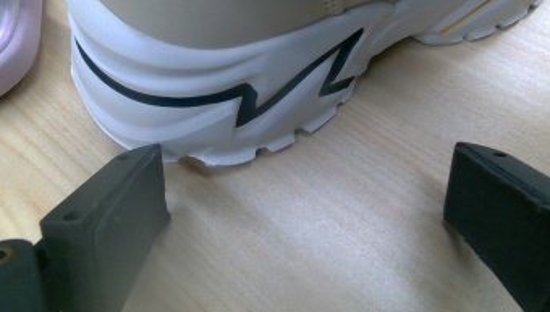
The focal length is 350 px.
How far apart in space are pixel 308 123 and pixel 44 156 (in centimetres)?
8.5

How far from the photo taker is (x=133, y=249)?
0.074 metres

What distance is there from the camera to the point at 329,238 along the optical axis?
99 mm

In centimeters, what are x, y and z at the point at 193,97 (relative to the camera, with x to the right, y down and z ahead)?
(-2.0, -1.5, 8.7)

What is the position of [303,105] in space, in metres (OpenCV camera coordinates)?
(0.008, -0.015, 0.102)

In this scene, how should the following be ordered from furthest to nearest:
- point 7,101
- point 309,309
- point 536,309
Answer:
point 7,101 → point 309,309 → point 536,309

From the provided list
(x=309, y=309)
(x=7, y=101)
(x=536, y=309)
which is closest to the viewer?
(x=536, y=309)

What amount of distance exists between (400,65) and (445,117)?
25mm

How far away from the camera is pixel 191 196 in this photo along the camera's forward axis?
10.5cm

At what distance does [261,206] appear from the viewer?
0.103 metres

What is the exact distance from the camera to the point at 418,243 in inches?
3.89

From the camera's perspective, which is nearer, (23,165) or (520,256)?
(520,256)

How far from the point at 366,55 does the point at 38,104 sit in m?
0.112

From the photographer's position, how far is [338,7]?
0.270 feet

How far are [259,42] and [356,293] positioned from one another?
6.8cm

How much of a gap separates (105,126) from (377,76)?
0.295ft

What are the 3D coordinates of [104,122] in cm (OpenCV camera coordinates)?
(-4.7, -0.9, 9.6)

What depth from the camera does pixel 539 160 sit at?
0.361 feet

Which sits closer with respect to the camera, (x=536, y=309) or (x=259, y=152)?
(x=536, y=309)

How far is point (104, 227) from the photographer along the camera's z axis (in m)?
0.062

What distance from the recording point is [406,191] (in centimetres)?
10.5

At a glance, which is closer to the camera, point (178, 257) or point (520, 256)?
point (520, 256)

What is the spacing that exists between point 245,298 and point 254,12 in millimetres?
70
